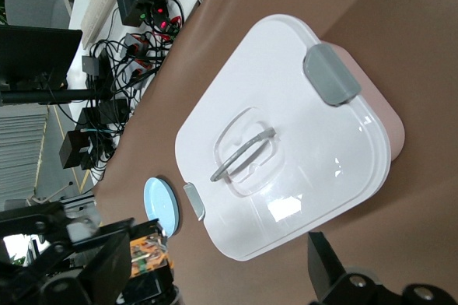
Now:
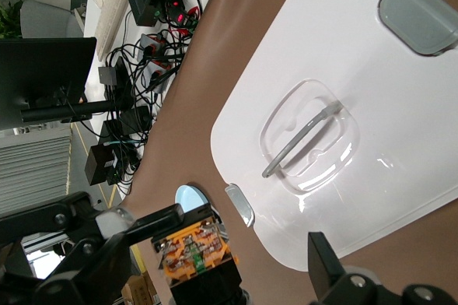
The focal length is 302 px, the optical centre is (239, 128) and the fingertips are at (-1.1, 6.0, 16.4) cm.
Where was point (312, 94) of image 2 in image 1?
[256, 119]
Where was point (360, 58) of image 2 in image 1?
[289, 98]
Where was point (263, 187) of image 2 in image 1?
[213, 189]
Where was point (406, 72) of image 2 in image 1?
[317, 115]
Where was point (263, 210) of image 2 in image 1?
[212, 207]
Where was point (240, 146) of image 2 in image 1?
[198, 152]
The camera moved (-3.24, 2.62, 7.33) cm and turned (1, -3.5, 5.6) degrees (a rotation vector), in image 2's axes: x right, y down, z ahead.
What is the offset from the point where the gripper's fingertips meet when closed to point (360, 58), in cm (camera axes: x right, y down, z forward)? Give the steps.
In image 1: (289, 98)
Lens distortion: small
Corrected for the turn = (289, 98) rotated by (-1, 3.5, -5.6) degrees = (305, 97)
Disparity in x = 305 − 360 = -55 px
Pixels from centre = 305 − 239 = 66 px
Depth = (focal length × move right − pixels from centre × move ahead) / disparity = (302 × (-3.24) − 66 × 7.33) / (-55) = (-978.48 − 483.78) / (-55) = -1462.26 / (-55) = 26.6 cm
Right of the camera = (x − centre x) × depth / focal length = (360 − 239) × 26.6 / 302 = 10.7 cm
Down from the camera = (y − centre y) × depth / focal length = (58 − 128) × 26.6 / 302 = -6.2 cm
Offset = (right, down, depth) − fingertips = (10.7, -6.2, 26.6) − (-1.1, 6.0, 16.4) = (11.8, -12.2, 10.2) cm
Between the fingers? no
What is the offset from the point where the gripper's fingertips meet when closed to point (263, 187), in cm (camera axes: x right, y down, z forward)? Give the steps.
In image 1: (213, 189)
Lens distortion: small
Corrected for the turn = (213, 189) rotated by (-1, 3.5, -5.6) degrees = (238, 196)
Disparity in x = 238 − 263 = -25 px
Pixels from centre = 238 − 239 = -1 px
Depth = (focal length × move right − pixels from centre × move ahead) / disparity = (302 × (-3.24) − (-1) × 7.33) / (-25) = (-978.48 − (-7.33)) / (-25) = -971.15 / (-25) = 38.8 cm
Right of the camera = (x − centre x) × depth / focal length = (263 − 239) × 38.8 / 302 = 3.1 cm
Down from the camera = (y − centre y) × depth / focal length = (187 − 128) × 38.8 / 302 = 7.6 cm
Offset = (right, down, depth) − fingertips = (3.1, 7.6, 38.8) − (-1.1, 6.0, 16.4) = (4.2, 1.6, 22.4) cm
Between the fingers? no
